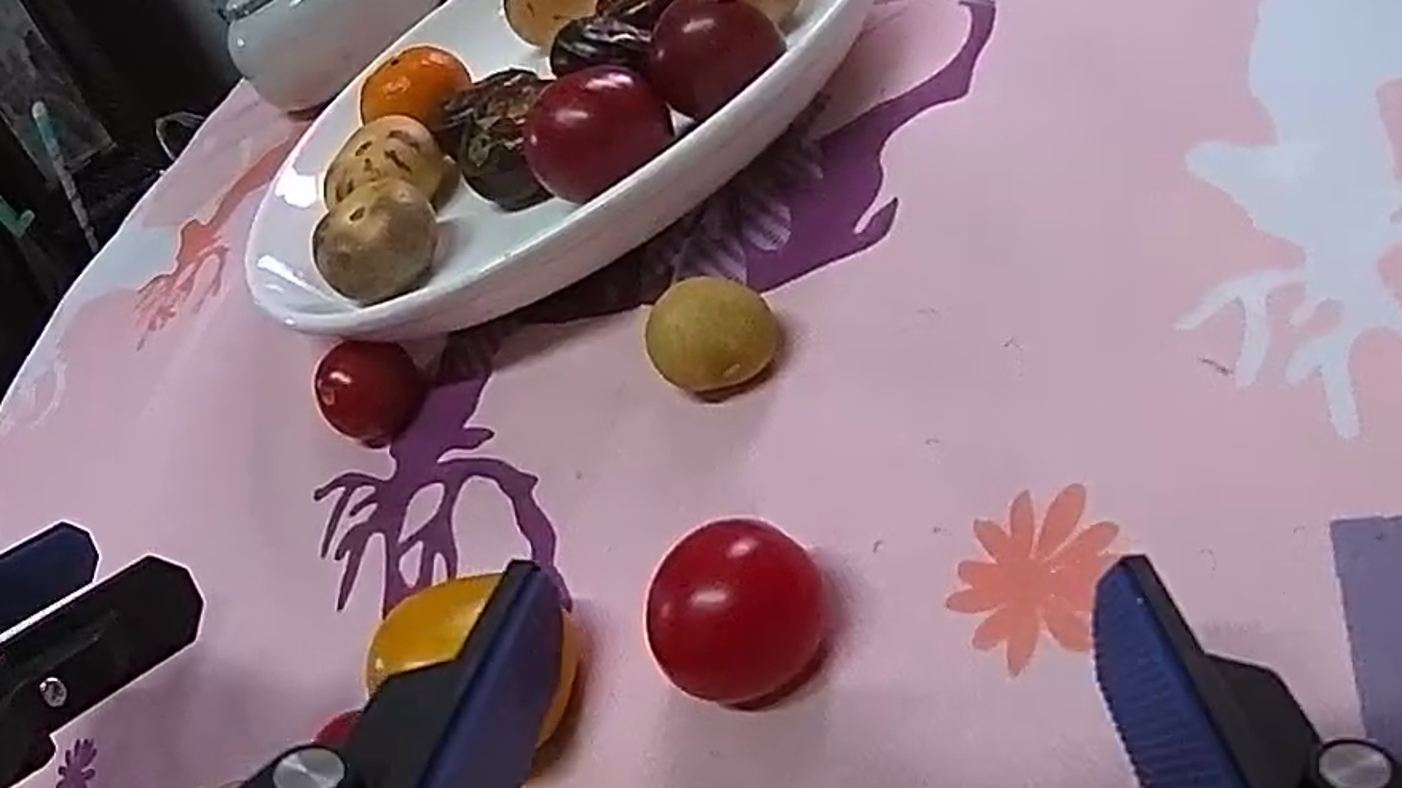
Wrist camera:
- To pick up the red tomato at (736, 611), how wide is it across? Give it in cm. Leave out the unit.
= 3.0
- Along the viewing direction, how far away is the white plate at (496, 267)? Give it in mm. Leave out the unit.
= 224
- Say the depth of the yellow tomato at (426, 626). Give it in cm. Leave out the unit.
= 16.5
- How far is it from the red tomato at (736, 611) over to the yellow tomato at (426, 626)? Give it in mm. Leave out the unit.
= 61
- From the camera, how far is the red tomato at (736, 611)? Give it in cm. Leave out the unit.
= 15.4
